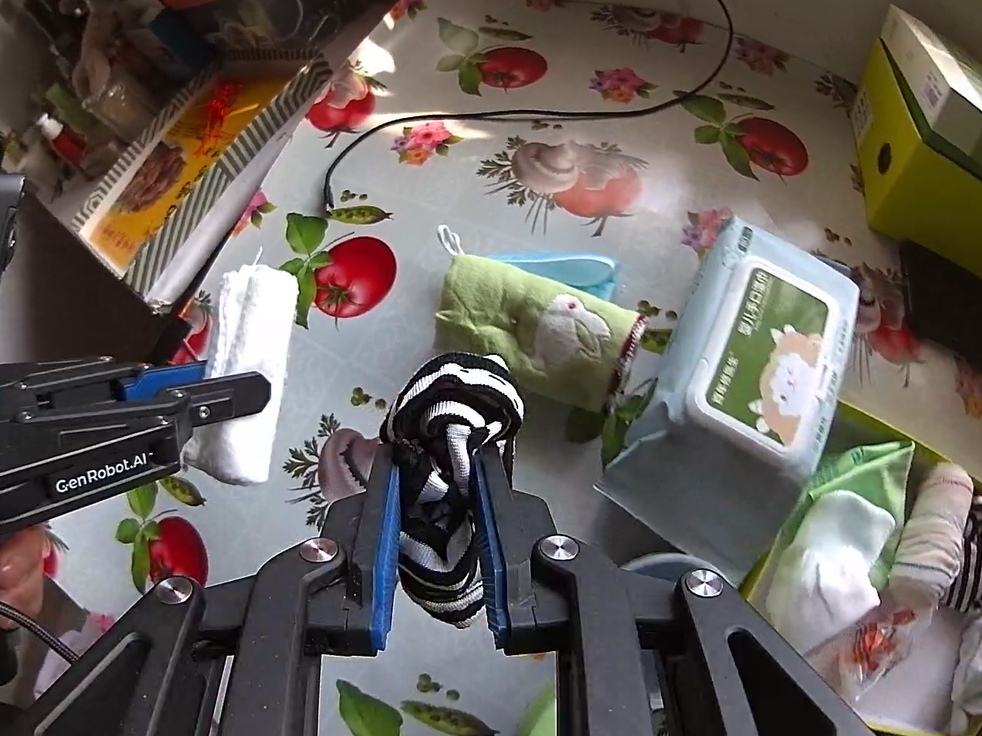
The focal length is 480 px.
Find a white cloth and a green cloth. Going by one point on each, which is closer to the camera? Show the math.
White cloth: at (254, 316), depth: about 20.6 cm
Green cloth: at (558, 337), depth: about 23.5 cm
Depths: 20.6 < 23.5
Answer: white cloth
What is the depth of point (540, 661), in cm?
20.5
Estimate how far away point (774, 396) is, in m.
0.167
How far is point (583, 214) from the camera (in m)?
0.308
